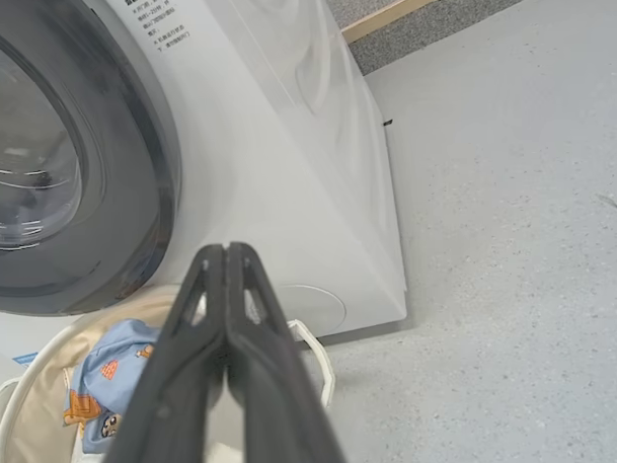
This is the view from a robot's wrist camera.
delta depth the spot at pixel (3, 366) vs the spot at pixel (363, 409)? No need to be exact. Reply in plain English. I'd say 0.46 meters.
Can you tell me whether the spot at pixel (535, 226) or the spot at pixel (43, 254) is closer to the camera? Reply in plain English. The spot at pixel (43, 254), by the look of it.
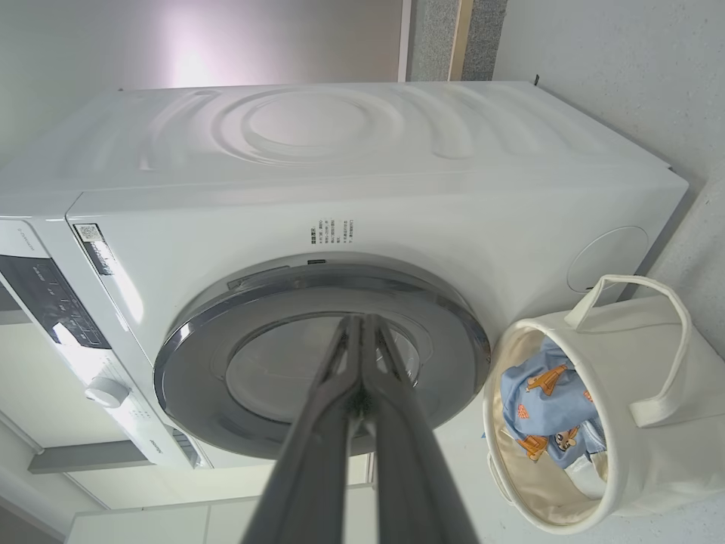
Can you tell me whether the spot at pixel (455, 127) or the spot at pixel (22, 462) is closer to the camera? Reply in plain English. The spot at pixel (455, 127), by the look of it.
